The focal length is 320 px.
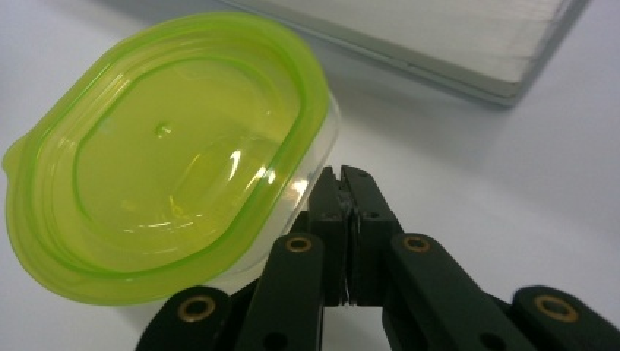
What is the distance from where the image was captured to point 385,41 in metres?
0.164

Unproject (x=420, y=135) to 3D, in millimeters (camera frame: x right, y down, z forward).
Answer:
(54, -20, 156)

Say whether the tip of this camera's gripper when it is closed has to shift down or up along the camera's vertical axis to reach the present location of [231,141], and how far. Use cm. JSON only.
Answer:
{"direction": "up", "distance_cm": 2.4}

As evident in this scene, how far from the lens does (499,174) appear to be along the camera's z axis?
142 mm

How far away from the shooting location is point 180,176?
16.4 cm

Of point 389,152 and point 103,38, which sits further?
point 103,38

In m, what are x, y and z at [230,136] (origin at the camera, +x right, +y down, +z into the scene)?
(-0.042, -0.020, 0.167)

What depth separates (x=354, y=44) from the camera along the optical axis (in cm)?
17.8

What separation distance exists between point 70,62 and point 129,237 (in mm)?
157

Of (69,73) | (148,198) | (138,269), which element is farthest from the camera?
(69,73)

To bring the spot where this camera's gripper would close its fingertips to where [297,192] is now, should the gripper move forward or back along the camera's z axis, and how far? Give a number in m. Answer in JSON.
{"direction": "forward", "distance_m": 0.035}

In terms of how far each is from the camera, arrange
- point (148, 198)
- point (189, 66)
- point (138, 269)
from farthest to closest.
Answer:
point (189, 66) > point (148, 198) > point (138, 269)

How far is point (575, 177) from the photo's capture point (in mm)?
136

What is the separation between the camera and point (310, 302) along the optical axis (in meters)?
0.055

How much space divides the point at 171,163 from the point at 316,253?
0.127 metres

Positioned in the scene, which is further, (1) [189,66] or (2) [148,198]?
(1) [189,66]

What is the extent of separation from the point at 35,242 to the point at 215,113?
10.7 centimetres

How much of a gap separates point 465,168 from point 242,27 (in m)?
0.141

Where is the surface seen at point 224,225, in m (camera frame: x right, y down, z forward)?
(-0.038, 0.023, 0.142)

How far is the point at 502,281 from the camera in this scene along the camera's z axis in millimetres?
124

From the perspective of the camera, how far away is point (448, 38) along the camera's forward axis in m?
0.158

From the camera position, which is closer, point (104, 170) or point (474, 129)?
point (474, 129)

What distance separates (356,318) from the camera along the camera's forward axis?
127mm

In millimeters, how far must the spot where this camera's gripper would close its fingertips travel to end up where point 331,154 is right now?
49

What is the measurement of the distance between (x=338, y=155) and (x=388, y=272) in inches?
3.55

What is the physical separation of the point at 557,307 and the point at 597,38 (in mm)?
177

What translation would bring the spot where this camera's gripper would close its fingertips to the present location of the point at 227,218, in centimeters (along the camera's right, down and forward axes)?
(-4.6, 1.3, 3.2)
